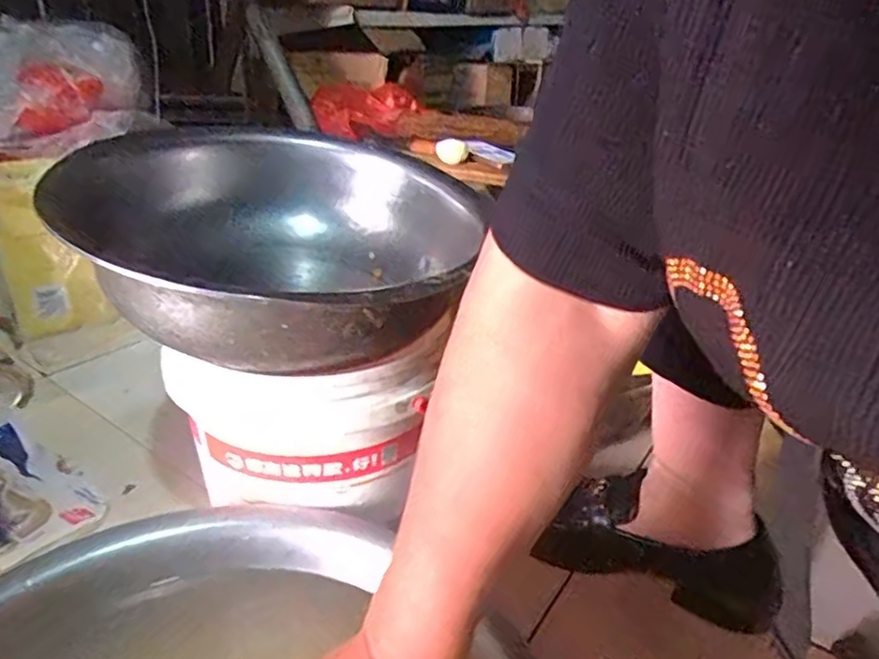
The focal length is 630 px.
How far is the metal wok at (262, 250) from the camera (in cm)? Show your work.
Endpoints: (34, 202), (484, 236)
Real size ≈ 38.9 cm
Size in pixels = √((484 - 34)² + (236 - 202)²) = 451 px
Depth = focal length · real size / size in pixels = 630 · 38.9 / 451 = 54.3 cm
